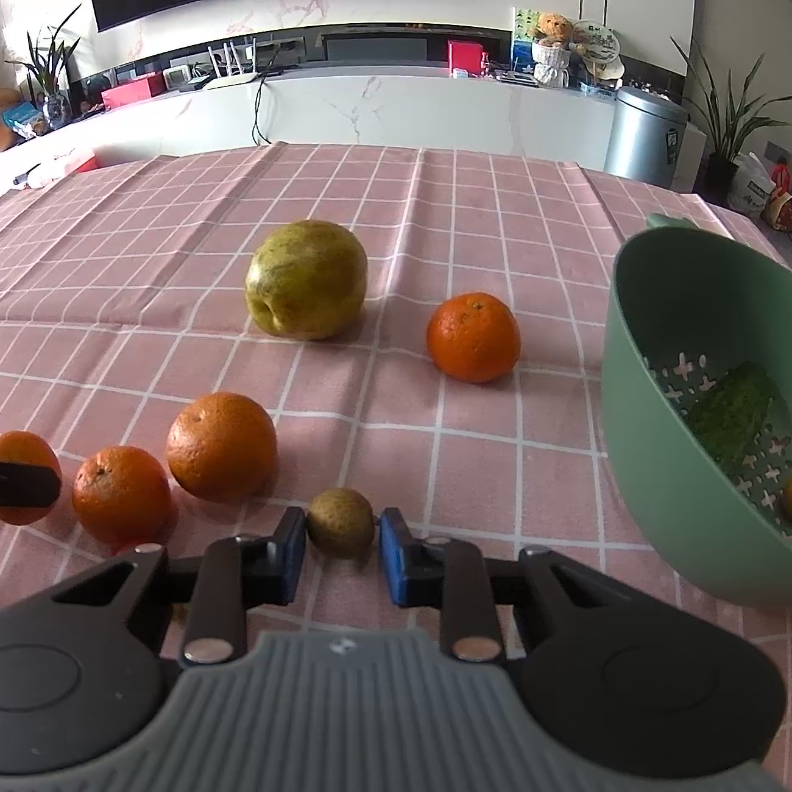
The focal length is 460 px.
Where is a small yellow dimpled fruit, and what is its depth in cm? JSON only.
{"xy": [339, 515], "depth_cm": 14.4}
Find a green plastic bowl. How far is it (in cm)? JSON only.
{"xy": [694, 298], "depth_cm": 19.4}
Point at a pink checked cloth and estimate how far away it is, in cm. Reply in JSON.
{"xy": [84, 309], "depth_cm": 29.0}
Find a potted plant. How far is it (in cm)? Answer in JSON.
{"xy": [44, 75], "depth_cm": 131.3}
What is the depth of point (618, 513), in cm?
17.4
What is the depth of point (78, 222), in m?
0.41
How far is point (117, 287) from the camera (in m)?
0.31
